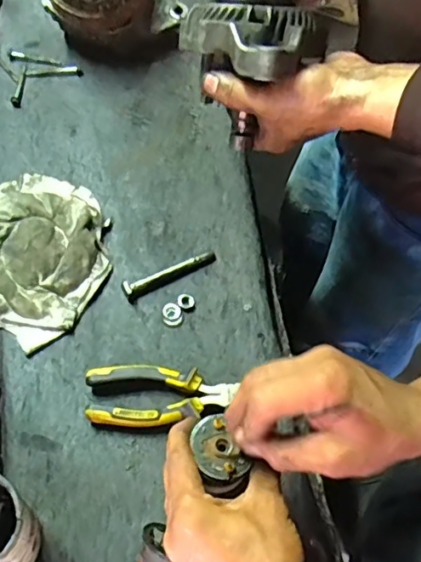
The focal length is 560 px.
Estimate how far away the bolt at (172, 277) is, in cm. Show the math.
Endpoints: (124, 295), (212, 251)
True span: about 9.8 cm
Span in pixels = sqrt((212 - 124)^2 + (295 - 251)^2) = 98 px
Depth = focal length * true span / span in pixels = 560 * 9.8 / 98 = 56.0 cm
